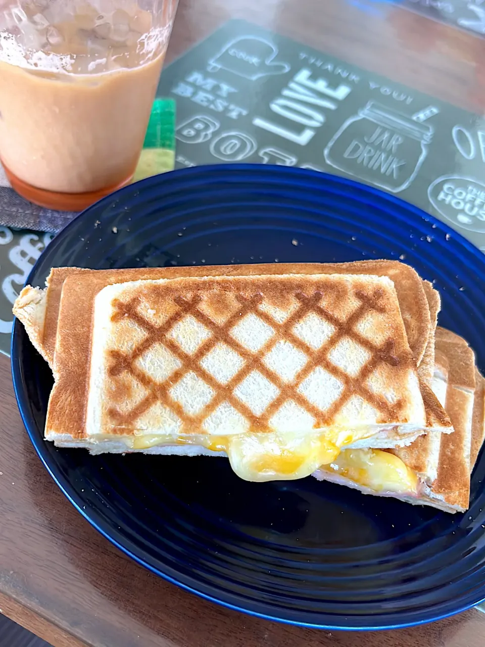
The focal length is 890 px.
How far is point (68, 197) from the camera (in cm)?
32.9
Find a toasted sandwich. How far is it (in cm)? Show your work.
Position in the image: (91, 283)
Opposite edges: (16, 305), (434, 315)
Size in the image = sqrt((434 - 16)^2 + (315 - 305)^2) = 418 px
True size ≈ 13.5 cm
Depth = focal length * true size / size in the image = 890 * 13.5 / 418 = 28.7 cm
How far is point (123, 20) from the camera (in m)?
0.292
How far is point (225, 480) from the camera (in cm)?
27.1
